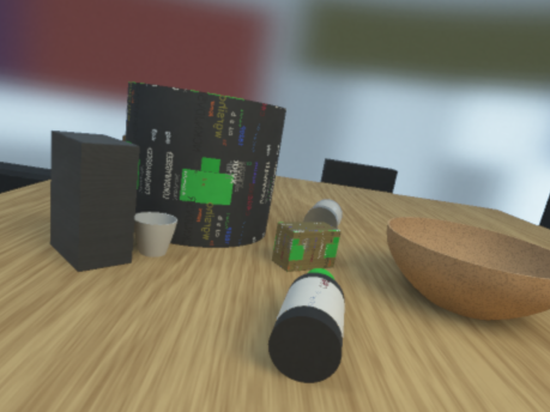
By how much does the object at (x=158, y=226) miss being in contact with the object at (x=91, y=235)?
1.0 centimetres

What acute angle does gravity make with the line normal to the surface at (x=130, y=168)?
90 deg

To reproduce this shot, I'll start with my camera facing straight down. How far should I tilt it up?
77 deg

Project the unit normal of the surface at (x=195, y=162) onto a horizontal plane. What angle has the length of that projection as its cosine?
0 deg

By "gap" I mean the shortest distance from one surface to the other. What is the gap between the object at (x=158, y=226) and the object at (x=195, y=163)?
1.2 centimetres

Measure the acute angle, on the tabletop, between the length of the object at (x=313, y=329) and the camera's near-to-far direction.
10 deg

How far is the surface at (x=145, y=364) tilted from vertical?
90 deg

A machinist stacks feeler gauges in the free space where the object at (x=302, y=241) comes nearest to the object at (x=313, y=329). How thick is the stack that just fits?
7.1 centimetres

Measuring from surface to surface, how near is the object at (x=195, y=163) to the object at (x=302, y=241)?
5.3 centimetres

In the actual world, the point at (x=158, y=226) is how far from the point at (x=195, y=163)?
8.6 centimetres

